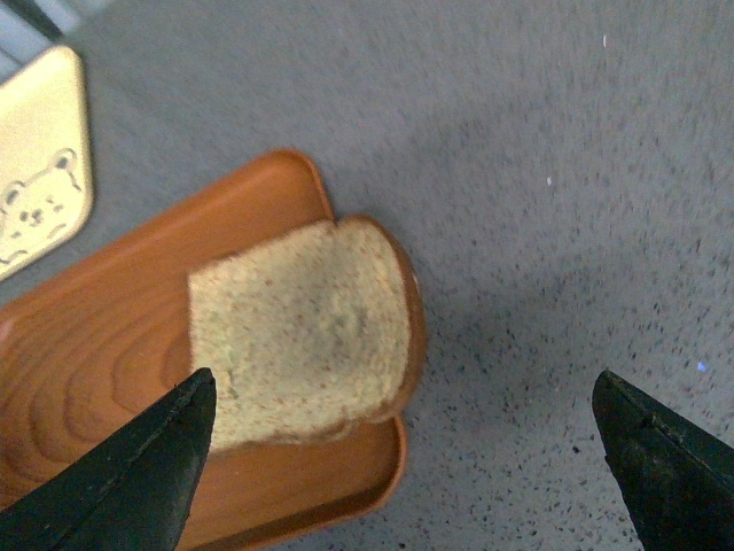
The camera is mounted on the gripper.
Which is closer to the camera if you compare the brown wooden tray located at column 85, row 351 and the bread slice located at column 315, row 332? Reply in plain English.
The bread slice is in front.

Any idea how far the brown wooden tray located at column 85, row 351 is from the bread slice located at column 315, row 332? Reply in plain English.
Roughly 202 millimetres.

